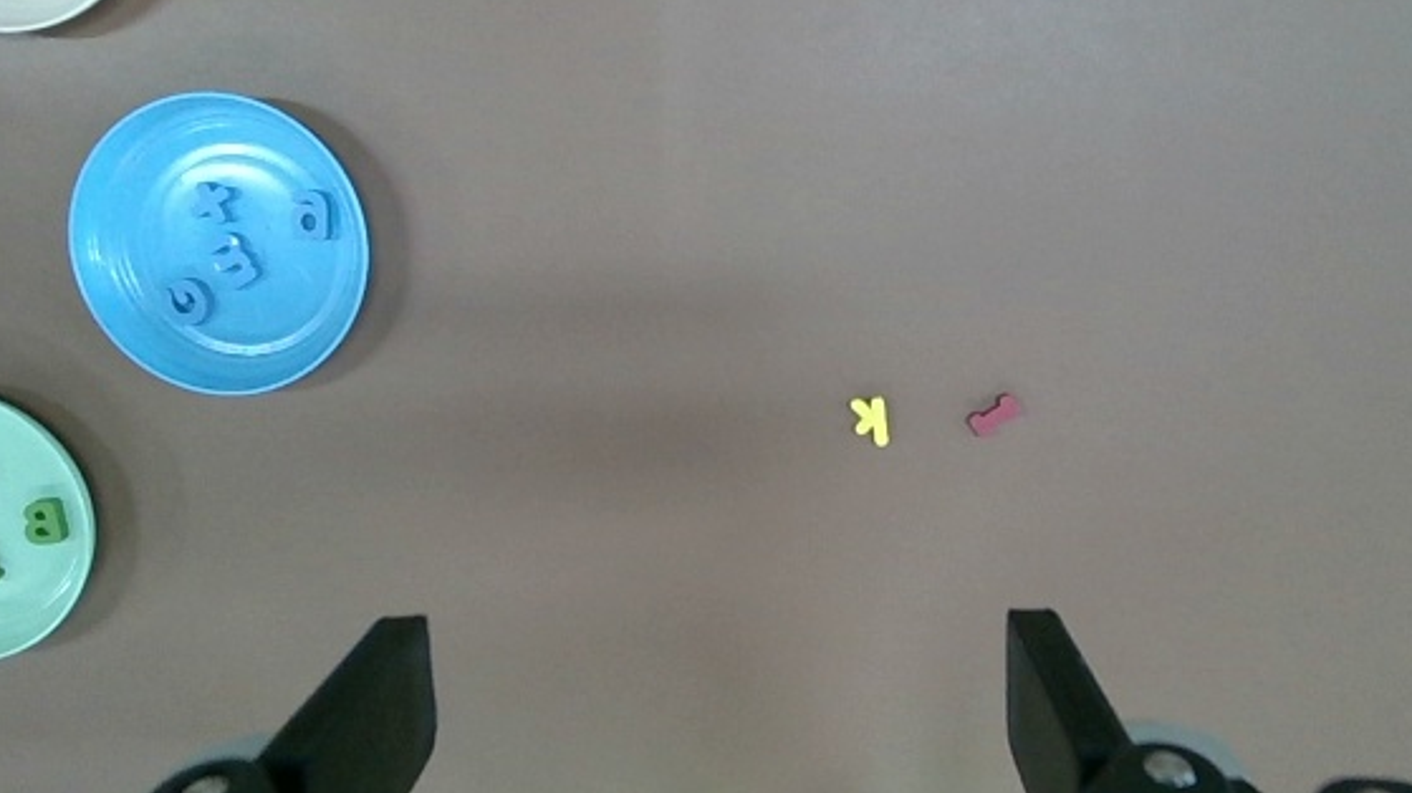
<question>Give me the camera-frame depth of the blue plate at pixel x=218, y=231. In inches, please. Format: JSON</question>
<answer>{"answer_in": 25.4}</answer>
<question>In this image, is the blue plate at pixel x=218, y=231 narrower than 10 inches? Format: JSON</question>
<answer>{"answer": true}</answer>
